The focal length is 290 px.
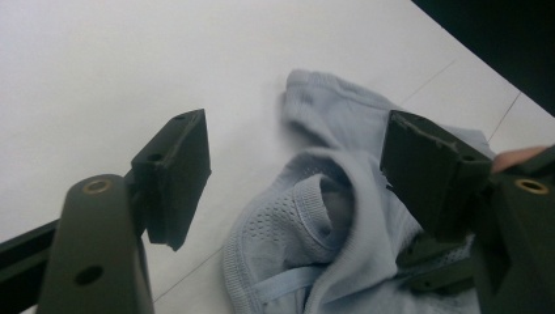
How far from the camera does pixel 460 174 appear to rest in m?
0.077

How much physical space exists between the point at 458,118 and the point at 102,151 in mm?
347

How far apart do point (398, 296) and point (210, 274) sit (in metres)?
0.111

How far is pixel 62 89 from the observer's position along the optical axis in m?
0.177

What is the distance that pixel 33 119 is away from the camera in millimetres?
161

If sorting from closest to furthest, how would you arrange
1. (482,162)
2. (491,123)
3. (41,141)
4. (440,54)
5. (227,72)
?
1. (482,162)
2. (41,141)
3. (227,72)
4. (491,123)
5. (440,54)

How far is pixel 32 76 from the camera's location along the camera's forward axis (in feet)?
0.572

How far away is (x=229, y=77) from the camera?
0.231 m

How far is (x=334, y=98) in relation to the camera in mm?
247

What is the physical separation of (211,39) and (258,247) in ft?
0.600

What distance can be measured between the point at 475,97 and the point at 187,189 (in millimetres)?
395

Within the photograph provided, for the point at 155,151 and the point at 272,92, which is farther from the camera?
the point at 272,92

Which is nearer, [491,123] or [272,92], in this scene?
[272,92]

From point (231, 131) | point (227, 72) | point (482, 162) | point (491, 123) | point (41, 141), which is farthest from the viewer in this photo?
point (491, 123)

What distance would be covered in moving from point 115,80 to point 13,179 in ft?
0.277

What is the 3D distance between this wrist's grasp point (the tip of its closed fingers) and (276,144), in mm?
105

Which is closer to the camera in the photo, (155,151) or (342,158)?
(155,151)

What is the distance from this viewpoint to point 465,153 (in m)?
0.078

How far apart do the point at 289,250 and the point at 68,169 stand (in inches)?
5.10

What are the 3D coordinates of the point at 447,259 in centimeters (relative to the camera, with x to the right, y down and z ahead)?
(9.9, 6.0, 16.4)

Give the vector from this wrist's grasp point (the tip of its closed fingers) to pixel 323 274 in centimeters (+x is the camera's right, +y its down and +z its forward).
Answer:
(2.0, 6.7, 4.4)

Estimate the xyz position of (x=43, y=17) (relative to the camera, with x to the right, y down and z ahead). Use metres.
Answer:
(-0.165, -0.098, 0.199)

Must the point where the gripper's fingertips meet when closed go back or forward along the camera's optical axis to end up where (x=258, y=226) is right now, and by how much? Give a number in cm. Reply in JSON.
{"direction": "forward", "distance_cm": 4.7}

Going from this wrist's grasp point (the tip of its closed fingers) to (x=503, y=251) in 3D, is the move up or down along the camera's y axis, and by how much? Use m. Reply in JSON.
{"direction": "down", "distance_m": 0.027}

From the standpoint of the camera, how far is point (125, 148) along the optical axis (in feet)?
0.562

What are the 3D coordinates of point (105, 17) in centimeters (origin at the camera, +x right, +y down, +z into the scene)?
(-13.3, -10.8, 21.8)

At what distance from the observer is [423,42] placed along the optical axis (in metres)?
0.383
